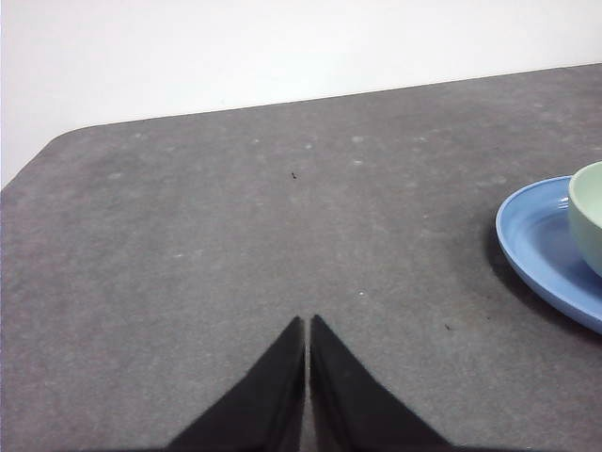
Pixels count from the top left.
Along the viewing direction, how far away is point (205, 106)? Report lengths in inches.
26.7 inches
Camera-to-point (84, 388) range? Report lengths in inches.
10.0 inches
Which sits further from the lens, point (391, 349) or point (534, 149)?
point (534, 149)
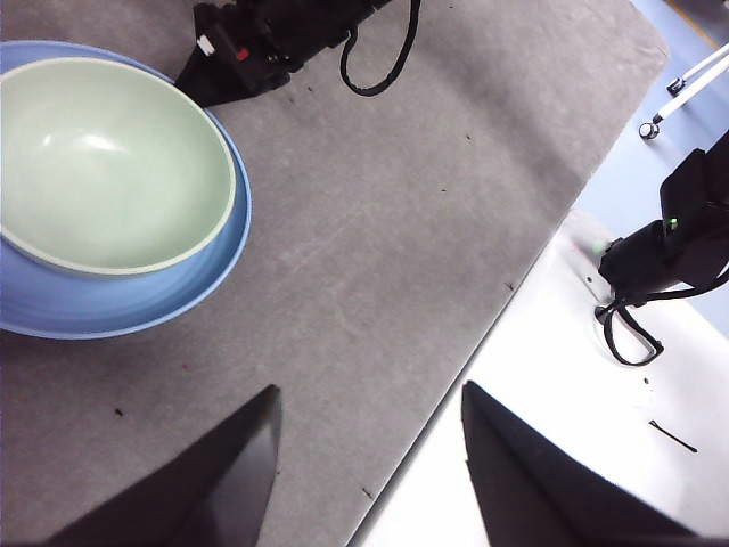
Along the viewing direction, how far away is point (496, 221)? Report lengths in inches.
19.2 inches
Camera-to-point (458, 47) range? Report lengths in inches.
22.6 inches
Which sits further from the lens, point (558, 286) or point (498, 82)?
point (498, 82)
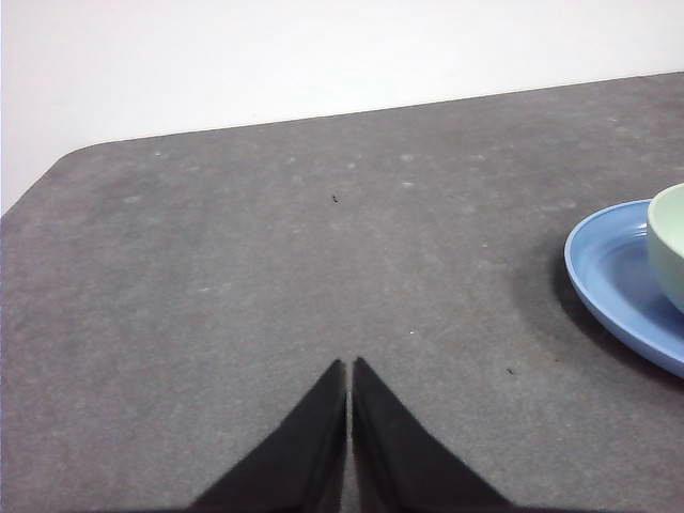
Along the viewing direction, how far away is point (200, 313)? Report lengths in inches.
13.3 inches
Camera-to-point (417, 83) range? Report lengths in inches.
27.2 inches
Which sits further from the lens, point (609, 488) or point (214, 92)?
point (214, 92)
